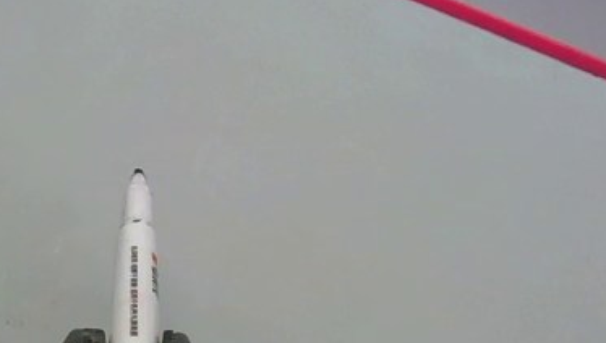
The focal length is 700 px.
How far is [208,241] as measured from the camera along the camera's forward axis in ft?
1.02

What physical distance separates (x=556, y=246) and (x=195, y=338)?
0.515ft

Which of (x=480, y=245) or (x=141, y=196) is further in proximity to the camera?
(x=480, y=245)

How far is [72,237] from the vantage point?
13.17 inches

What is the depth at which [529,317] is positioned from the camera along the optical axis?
1.012ft

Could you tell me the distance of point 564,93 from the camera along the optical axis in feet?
0.96

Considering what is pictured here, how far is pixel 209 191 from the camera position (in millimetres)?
309

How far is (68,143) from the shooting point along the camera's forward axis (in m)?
0.33

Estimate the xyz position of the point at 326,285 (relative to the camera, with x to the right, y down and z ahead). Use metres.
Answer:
(0.010, 0.050, 0.311)

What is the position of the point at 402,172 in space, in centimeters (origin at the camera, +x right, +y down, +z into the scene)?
(3.9, 0.1, 30.2)

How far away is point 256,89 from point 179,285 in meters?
0.09

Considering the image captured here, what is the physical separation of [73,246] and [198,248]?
7.0cm

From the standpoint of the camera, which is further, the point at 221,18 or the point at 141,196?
the point at 221,18

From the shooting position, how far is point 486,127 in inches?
11.71

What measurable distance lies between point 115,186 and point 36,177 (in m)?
0.05

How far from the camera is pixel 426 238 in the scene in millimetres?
306

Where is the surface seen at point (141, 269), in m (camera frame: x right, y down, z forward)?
(-0.035, 0.021, 0.151)

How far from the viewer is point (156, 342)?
13.3cm

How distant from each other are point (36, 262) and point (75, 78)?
9.7cm

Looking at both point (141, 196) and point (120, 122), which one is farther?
point (120, 122)

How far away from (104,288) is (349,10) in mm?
170
